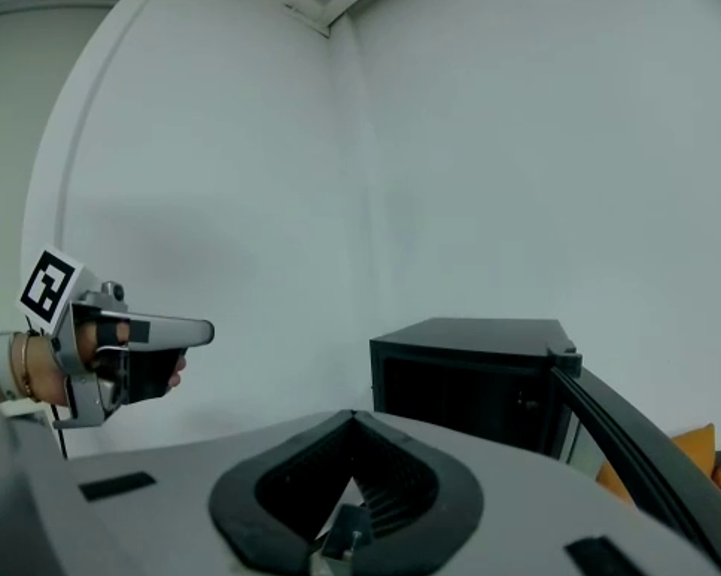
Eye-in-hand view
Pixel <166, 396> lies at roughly 42.1 cm from the camera.
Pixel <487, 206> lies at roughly 60.2 cm from the camera.
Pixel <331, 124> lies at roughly 90.6 cm from the camera.
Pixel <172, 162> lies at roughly 46.4 cm from the camera.
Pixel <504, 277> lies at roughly 58.9 cm from the camera.
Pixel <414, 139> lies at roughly 73.6 cm from the camera.
